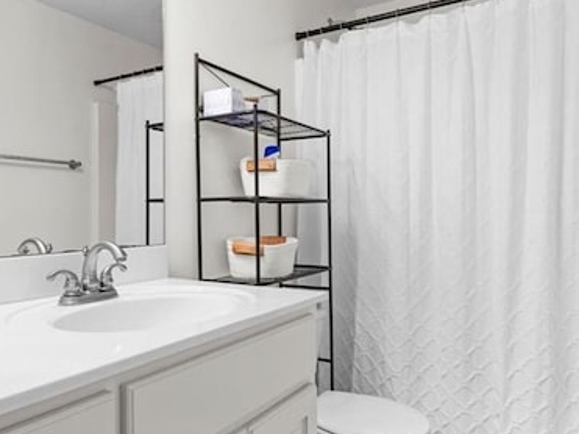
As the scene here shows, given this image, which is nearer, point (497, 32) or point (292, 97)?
point (497, 32)

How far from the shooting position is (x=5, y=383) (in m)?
0.59

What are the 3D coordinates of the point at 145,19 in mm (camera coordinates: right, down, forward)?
(-443, -605, 1540)

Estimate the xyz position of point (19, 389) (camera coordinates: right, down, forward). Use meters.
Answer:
(-0.32, 0.20, 0.57)

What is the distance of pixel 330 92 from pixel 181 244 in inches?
39.7

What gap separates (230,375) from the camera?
963 millimetres

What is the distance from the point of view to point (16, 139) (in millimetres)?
1181

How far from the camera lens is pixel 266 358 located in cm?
108

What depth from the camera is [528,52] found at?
194 cm

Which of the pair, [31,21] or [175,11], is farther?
[175,11]

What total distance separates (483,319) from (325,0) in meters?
1.72

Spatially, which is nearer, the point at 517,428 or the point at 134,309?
the point at 134,309

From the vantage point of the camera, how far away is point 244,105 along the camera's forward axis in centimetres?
172

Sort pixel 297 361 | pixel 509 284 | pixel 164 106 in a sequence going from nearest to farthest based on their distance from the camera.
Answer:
pixel 297 361
pixel 164 106
pixel 509 284

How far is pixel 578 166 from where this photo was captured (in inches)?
72.8

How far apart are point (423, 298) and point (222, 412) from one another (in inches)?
50.4

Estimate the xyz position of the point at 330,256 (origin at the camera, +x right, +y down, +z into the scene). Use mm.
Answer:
(164, 167, 2145)

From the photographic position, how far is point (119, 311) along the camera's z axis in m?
1.21

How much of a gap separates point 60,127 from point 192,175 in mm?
529

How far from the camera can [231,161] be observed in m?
1.94

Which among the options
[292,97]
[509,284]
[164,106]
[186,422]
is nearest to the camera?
[186,422]

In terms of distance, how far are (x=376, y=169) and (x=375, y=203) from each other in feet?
0.47

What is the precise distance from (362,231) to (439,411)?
0.76 m
